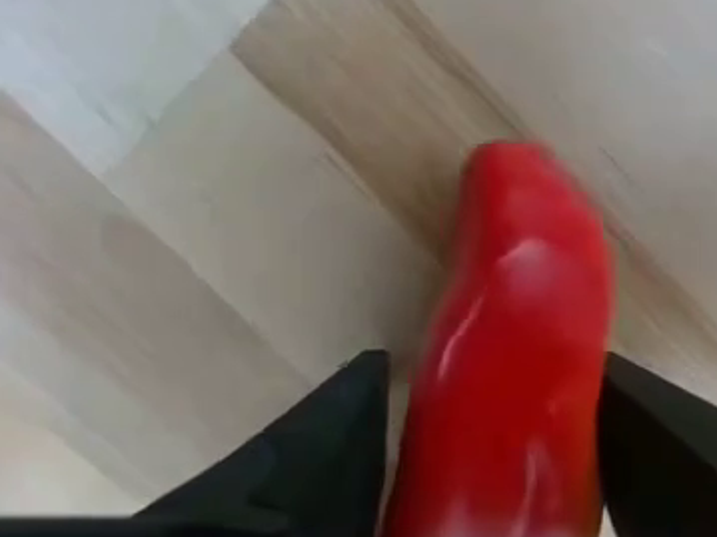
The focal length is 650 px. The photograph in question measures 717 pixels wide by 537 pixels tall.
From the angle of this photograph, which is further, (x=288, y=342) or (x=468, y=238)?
(x=288, y=342)

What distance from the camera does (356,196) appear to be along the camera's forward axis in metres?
0.102

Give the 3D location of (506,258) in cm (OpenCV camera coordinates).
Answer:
(1.8, -0.1, 7.6)

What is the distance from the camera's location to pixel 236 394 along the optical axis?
4.60 inches

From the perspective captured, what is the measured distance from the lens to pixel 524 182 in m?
0.081

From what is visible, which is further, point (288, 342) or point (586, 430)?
point (288, 342)

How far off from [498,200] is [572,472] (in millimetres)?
36

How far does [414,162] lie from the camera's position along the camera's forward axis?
0.099m

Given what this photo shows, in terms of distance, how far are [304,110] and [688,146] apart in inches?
2.28

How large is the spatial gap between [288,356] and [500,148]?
0.051m

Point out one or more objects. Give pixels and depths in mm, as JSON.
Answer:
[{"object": "long red pepper", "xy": [508, 320], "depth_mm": 77}]

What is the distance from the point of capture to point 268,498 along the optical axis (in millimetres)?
62

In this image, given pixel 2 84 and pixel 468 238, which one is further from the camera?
pixel 2 84

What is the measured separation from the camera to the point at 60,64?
10.3 centimetres

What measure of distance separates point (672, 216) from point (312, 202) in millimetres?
56

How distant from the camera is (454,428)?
0.258 ft

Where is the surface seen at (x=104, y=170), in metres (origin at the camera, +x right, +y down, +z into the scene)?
(-0.039, -0.015, 0.107)

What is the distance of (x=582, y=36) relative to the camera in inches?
3.53
